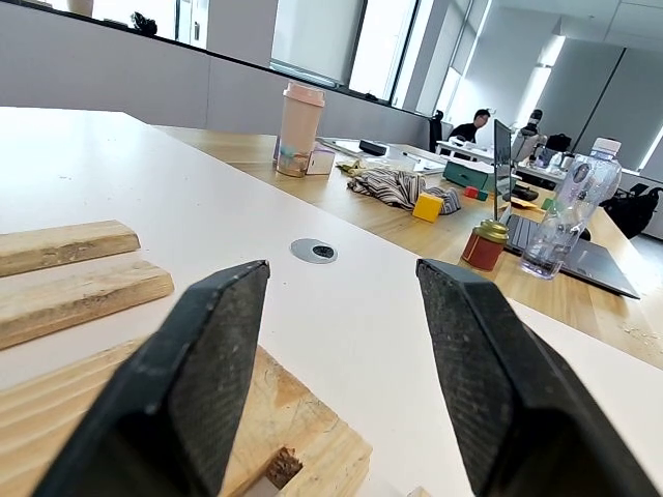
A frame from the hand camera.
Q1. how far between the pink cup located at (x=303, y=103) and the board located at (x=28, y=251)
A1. roughly 0.546 m

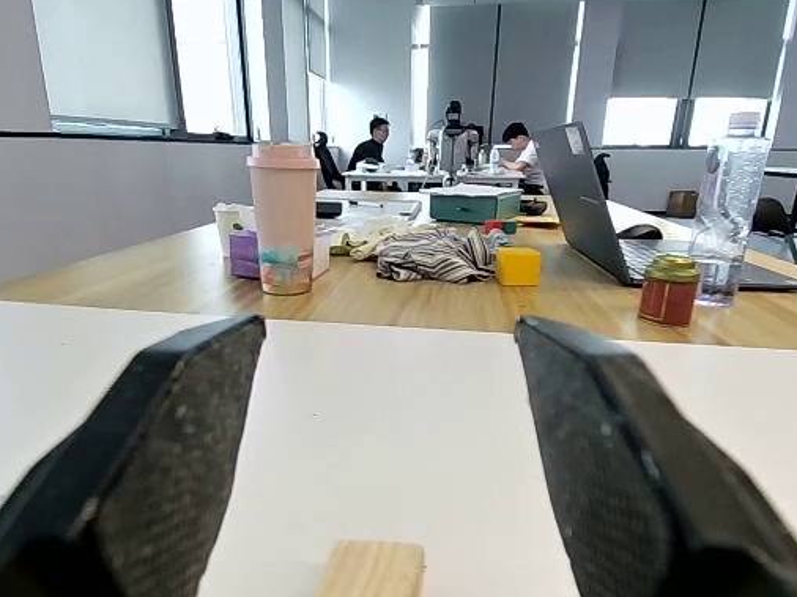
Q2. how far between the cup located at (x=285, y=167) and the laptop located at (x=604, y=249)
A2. roughly 0.439 m

